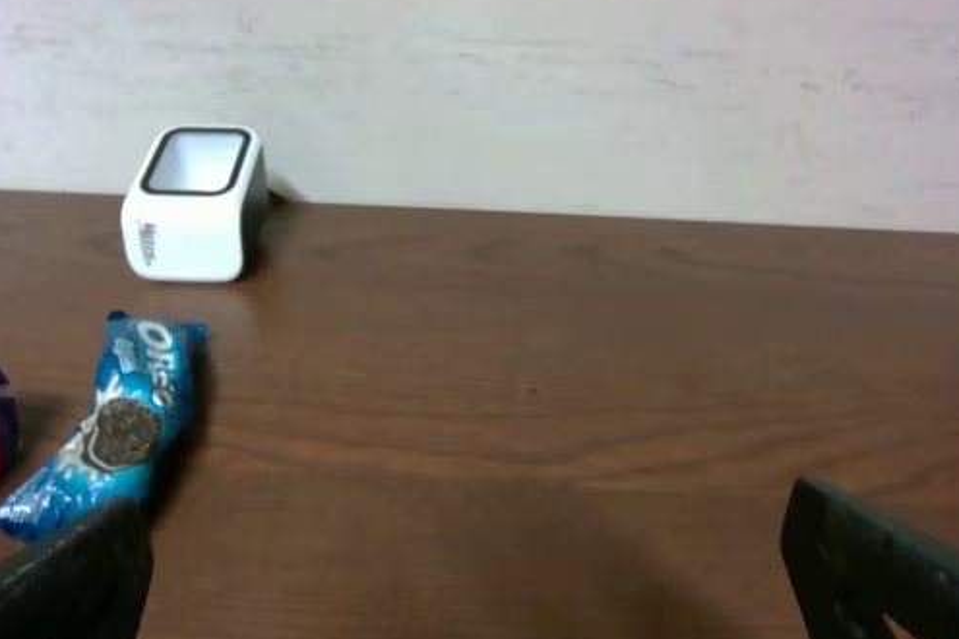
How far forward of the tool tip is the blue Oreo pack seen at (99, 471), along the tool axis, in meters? 0.145 meters
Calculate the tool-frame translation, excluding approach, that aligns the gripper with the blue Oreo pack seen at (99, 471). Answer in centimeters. left 15.4 centimeters and down 10.2 centimeters
